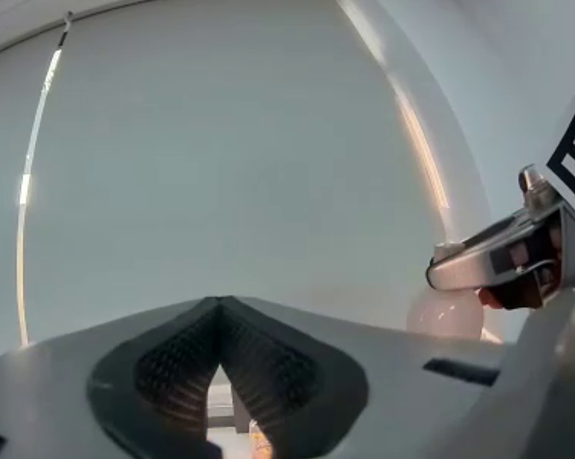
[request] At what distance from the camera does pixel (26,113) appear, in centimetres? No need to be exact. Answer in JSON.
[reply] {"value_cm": 54}
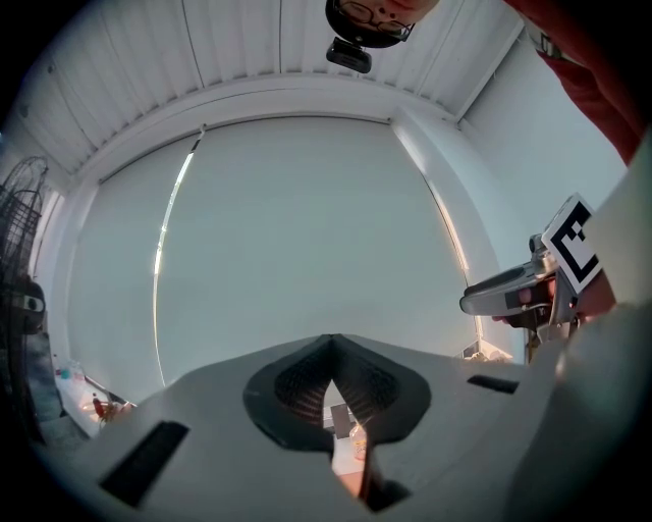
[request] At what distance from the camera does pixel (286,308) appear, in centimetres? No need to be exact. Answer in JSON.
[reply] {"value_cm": 59}
